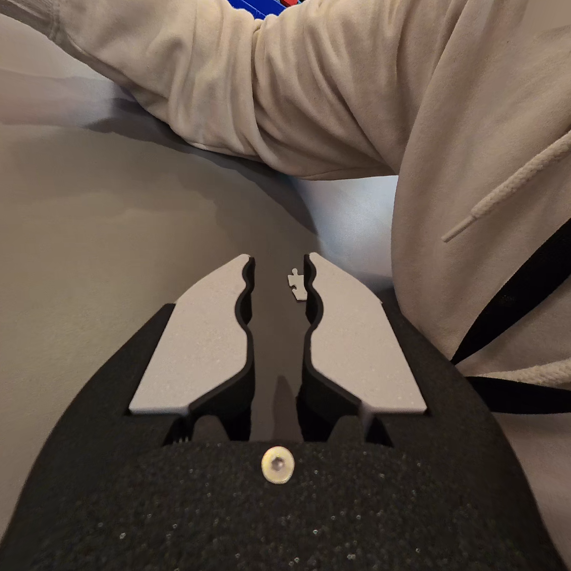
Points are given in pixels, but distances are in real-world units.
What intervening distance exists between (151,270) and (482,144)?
0.822ft

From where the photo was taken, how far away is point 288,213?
31.1 cm

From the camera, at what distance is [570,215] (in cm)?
14.7

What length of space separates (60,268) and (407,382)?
0.689 ft

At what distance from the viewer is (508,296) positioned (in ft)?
0.57

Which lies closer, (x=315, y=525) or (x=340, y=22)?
(x=315, y=525)

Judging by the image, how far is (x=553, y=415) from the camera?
16.9 cm

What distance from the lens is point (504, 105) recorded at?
169 mm

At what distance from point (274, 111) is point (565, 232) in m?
0.26

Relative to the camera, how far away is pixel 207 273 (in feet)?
0.72

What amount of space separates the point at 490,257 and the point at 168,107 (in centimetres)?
32.4

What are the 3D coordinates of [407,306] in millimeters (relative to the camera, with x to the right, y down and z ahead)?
(119, 20, 269)

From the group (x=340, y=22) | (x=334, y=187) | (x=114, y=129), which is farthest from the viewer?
(x=334, y=187)

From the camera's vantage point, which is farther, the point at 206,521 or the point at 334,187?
the point at 334,187

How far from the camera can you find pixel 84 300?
0.562ft

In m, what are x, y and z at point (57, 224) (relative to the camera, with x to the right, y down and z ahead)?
(-0.162, -0.044, 0.188)

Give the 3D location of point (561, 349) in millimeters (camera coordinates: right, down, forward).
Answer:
(160, 37, 160)

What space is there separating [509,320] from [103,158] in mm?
346

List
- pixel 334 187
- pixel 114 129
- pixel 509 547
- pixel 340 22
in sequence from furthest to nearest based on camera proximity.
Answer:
pixel 334 187 > pixel 114 129 > pixel 340 22 > pixel 509 547

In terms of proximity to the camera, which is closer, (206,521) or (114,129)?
(206,521)

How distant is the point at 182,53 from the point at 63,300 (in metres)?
0.24

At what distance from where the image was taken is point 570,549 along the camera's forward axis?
17.8cm

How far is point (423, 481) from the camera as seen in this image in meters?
0.05
